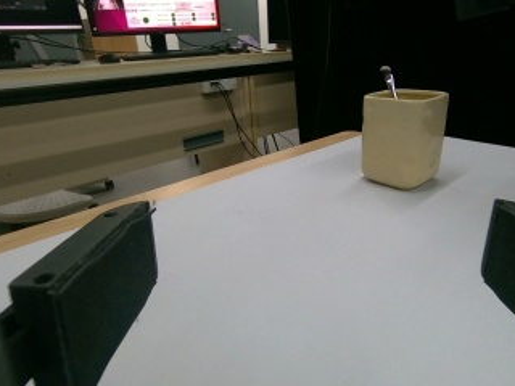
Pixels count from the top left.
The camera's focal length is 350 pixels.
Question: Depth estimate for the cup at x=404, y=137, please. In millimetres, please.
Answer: 400 millimetres

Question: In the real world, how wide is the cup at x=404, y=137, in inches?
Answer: 3.8 inches

